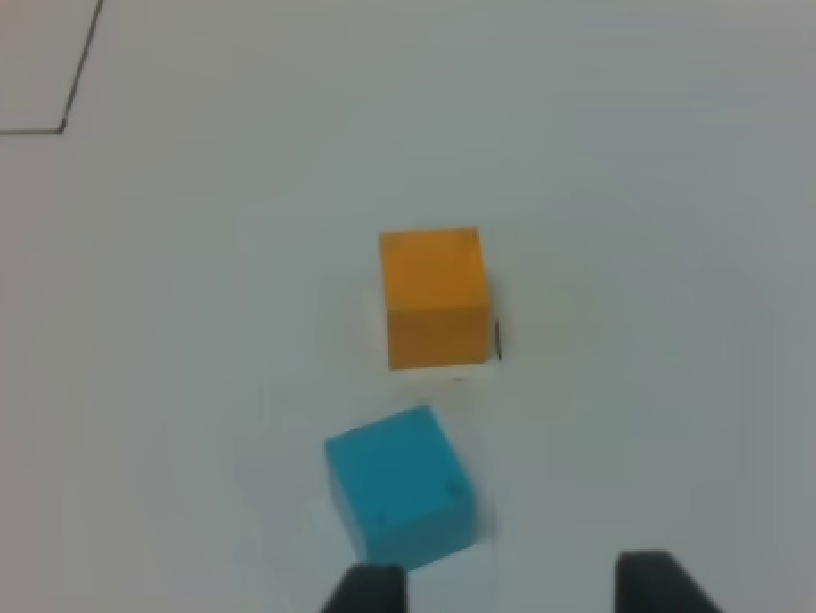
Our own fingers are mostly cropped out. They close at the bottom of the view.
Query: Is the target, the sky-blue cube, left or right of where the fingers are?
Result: left
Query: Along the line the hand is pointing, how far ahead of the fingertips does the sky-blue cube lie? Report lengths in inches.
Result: around 8.6 inches
